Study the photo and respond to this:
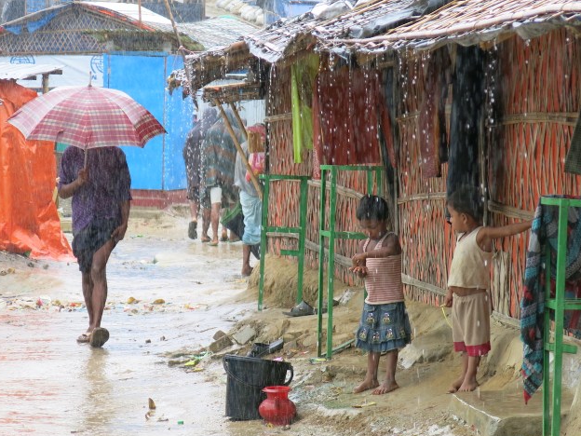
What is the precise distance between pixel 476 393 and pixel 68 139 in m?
7.49

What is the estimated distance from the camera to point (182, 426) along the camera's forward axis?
14760 millimetres

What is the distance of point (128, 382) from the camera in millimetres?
17765

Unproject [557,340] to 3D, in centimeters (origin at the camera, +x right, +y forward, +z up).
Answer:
(119, 932, -54)

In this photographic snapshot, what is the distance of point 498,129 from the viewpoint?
15128mm

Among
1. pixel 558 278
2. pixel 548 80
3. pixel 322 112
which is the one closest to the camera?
pixel 558 278

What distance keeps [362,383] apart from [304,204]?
571cm

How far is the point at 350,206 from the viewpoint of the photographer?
20920 mm

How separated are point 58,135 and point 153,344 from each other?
280 cm

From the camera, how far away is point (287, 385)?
15296 mm

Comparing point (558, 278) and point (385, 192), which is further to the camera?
point (385, 192)

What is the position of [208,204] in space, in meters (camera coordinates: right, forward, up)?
(-1.51, 38.42, 0.25)

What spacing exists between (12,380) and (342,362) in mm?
2985

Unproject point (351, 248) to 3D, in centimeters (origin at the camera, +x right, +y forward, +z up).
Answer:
(62, 2126, -31)

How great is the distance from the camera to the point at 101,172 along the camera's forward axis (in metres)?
20.1

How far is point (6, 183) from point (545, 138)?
2068 centimetres

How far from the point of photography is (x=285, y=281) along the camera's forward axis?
2312 cm

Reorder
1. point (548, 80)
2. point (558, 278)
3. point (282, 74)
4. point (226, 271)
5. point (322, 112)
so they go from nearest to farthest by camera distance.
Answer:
point (558, 278) → point (548, 80) → point (322, 112) → point (282, 74) → point (226, 271)

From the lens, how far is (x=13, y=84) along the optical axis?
34.1m

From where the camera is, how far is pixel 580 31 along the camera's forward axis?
10.1 metres

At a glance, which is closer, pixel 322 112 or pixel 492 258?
pixel 492 258

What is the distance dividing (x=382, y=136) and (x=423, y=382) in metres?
4.05

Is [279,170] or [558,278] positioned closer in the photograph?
[558,278]
